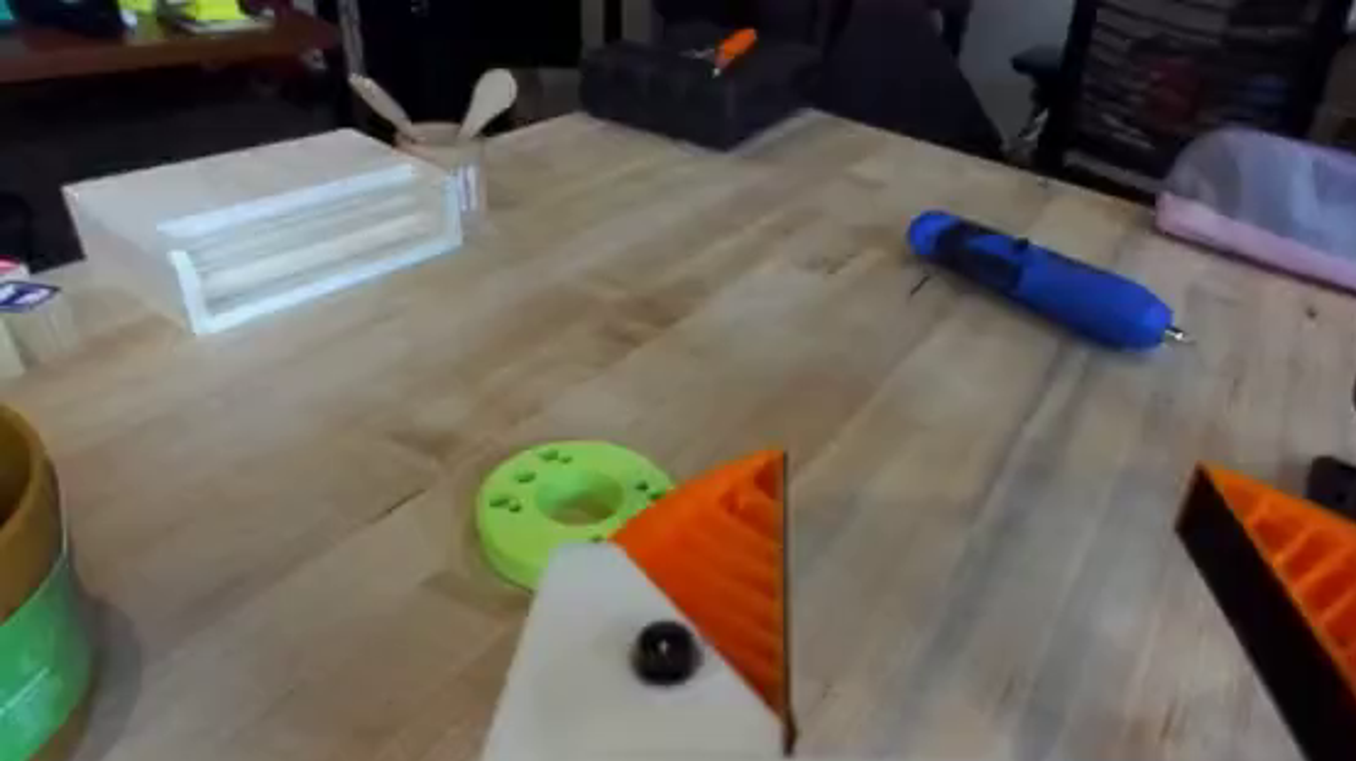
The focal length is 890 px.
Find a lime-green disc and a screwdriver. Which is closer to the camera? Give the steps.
Lime-green disc: pixel (564, 493), depth ≈ 41.7 cm
Screwdriver: pixel (1080, 294), depth ≈ 62.9 cm
Comparison: 41.7 < 62.9
Closer to the camera: lime-green disc
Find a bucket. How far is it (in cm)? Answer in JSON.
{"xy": [45, 649], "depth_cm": 27.3}
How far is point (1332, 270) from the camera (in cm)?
78.2
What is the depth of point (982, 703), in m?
0.366
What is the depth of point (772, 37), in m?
0.971
